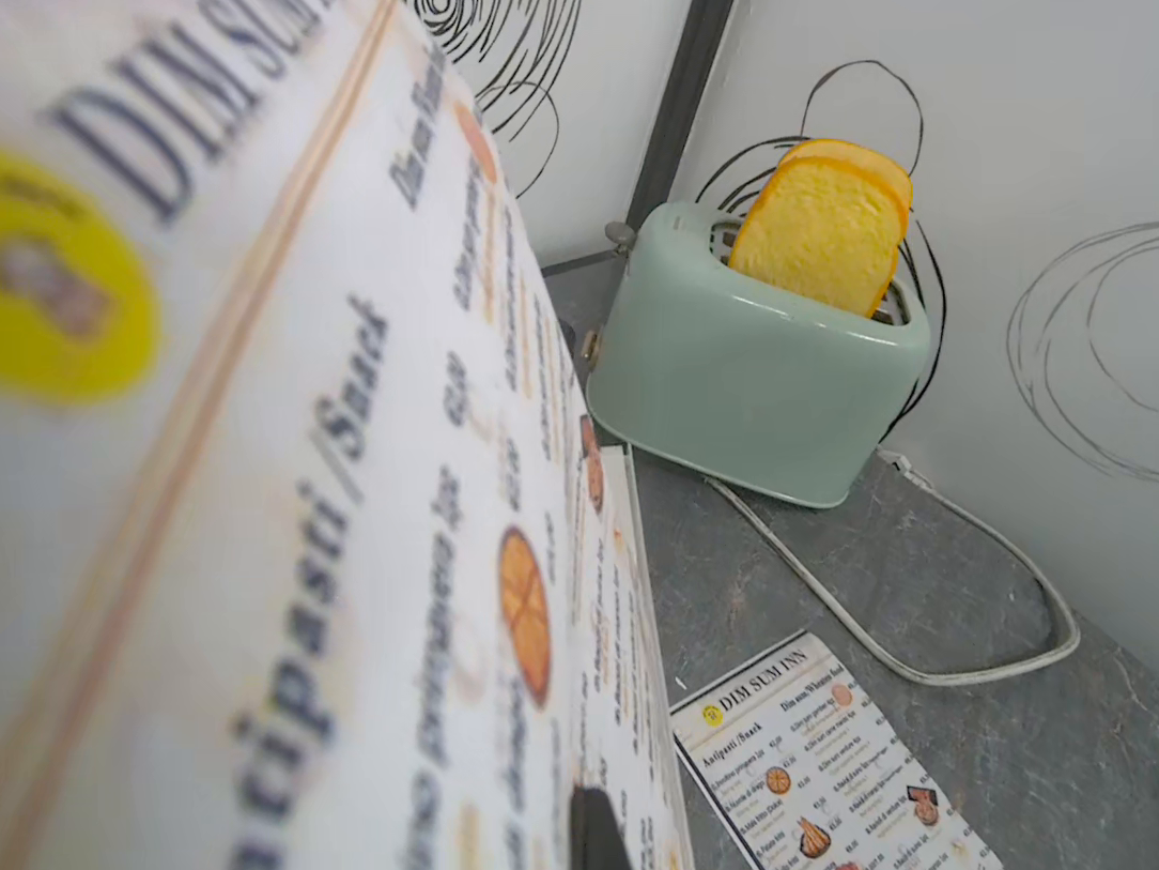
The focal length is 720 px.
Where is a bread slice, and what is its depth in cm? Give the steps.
Position in the image: (821, 222)
Edge pixels: (760, 193), (900, 248)
Size in the image = √((900 - 760)² + (248 - 193)²) = 150 px
Real size ≈ 10.2 cm
Depth = focal length × real size / size in the image = 720 × 10.2 / 150 = 49.0 cm
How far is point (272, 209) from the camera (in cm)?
6.4
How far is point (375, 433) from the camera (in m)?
0.07
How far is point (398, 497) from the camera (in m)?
0.07
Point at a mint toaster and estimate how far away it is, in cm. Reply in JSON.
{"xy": [754, 379], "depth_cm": 51.9}
